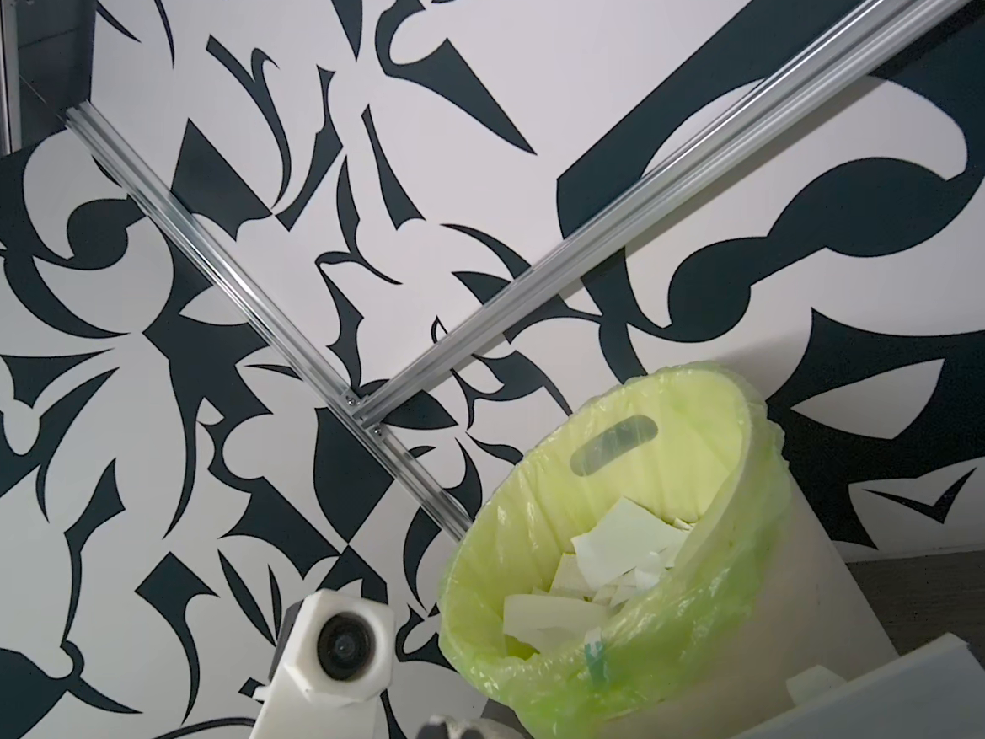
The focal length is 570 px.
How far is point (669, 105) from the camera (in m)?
0.428
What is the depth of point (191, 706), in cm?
66.7
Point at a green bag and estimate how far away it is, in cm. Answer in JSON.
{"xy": [677, 441], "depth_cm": 48.3}
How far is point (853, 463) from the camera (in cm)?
53.9
